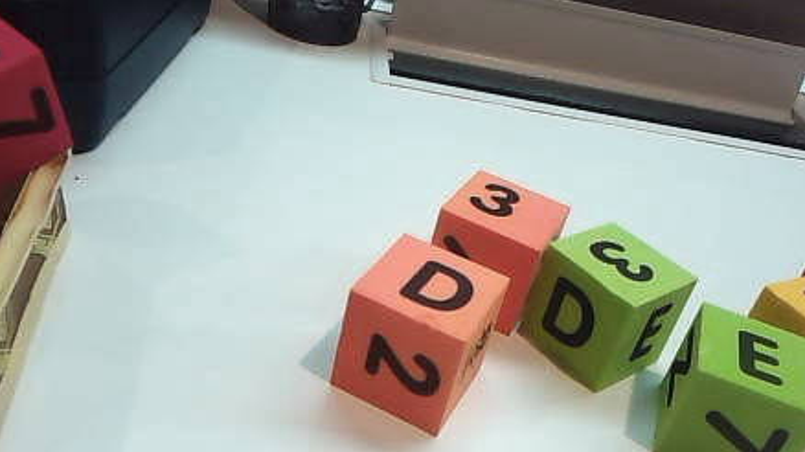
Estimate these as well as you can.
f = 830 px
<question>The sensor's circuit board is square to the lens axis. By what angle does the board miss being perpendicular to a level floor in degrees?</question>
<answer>32</answer>
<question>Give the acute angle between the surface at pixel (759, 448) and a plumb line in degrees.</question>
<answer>1</answer>
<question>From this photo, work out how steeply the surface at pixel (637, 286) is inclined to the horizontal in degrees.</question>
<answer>0</answer>
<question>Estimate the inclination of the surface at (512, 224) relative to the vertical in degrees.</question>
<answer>88</answer>
